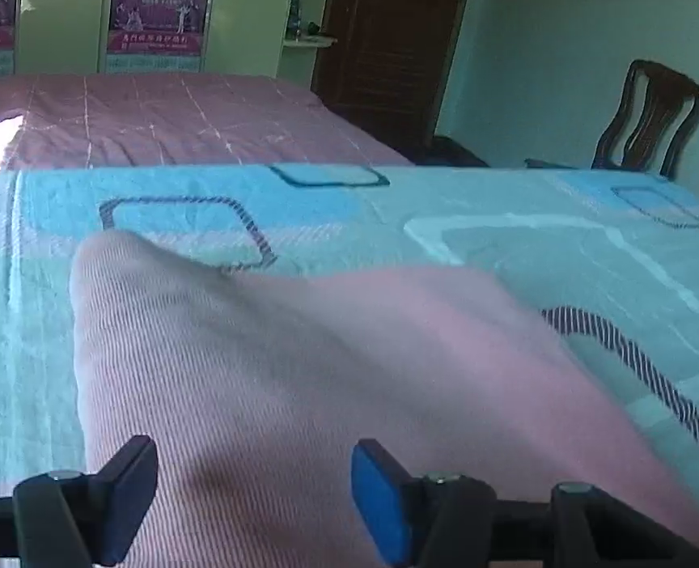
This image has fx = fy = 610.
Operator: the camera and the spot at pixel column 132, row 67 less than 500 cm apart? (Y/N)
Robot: Y
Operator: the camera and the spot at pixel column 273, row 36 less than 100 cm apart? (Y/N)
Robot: N
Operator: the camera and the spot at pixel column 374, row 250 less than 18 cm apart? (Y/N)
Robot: N
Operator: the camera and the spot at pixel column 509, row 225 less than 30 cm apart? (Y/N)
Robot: N
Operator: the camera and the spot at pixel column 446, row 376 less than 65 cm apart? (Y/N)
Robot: Y
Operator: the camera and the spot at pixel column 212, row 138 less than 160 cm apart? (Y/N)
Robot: Y
